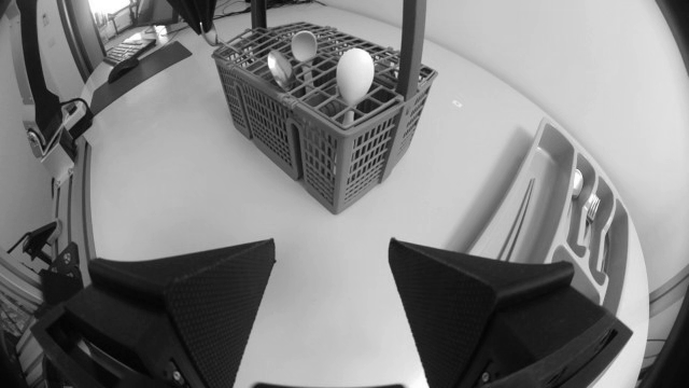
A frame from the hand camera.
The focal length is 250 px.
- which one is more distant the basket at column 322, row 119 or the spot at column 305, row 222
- the spot at column 305, row 222
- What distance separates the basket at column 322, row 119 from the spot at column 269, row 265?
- 10.3 centimetres
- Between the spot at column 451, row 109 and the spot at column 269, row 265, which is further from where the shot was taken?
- the spot at column 451, row 109
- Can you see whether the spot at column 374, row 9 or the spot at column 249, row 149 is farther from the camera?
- the spot at column 374, row 9
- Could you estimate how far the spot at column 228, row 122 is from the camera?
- 34.1 centimetres
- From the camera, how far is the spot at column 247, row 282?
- 8.2 centimetres
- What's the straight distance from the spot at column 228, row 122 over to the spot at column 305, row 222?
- 20.8 centimetres
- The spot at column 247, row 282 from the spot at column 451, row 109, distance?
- 42.0 centimetres
